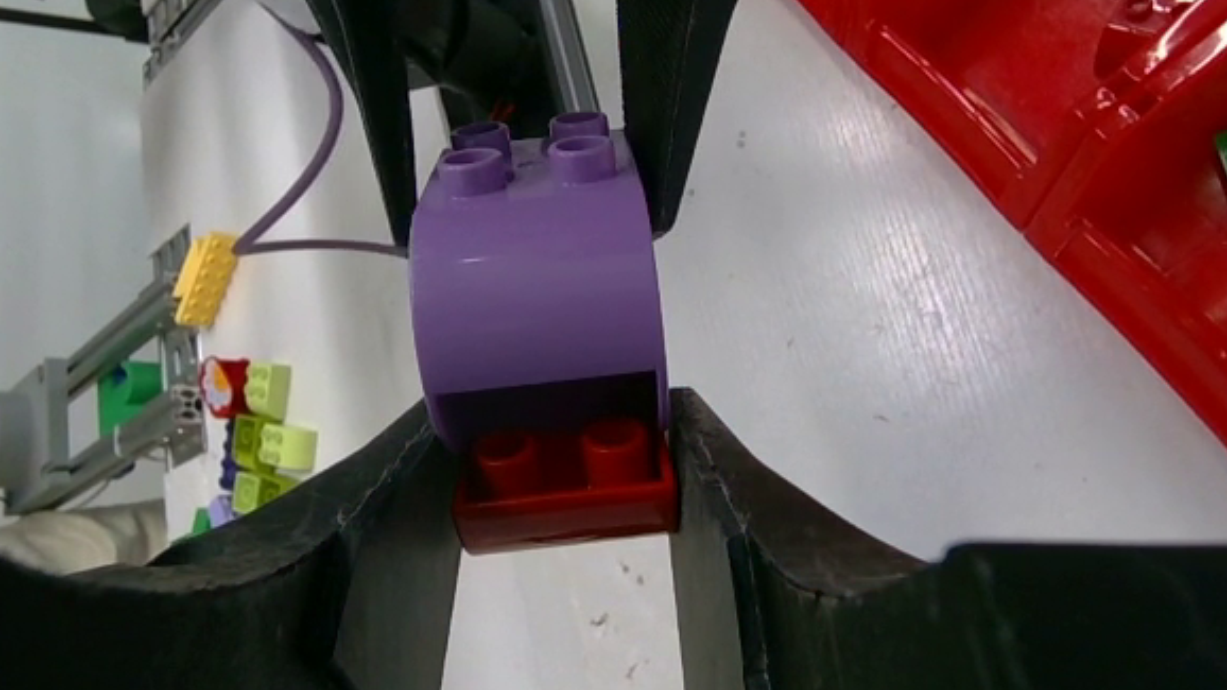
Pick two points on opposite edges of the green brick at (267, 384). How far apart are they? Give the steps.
Real size ≈ 4.3 cm
Edge pixels: (264, 415), (270, 364)
Size in the image = √((270 − 264)² + (415 − 364)²) = 51 px
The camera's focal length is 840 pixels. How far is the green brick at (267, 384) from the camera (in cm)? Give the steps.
Depth = focal length × real size ÷ size in the image = 840 × 4.3 ÷ 51 = 70.8 cm
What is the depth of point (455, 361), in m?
0.107
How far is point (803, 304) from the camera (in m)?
0.415
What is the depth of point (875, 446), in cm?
38.2
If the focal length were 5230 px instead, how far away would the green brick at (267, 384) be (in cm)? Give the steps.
Depth = focal length × real size ÷ size in the image = 5230 × 4.3 ÷ 51 = 441.0 cm
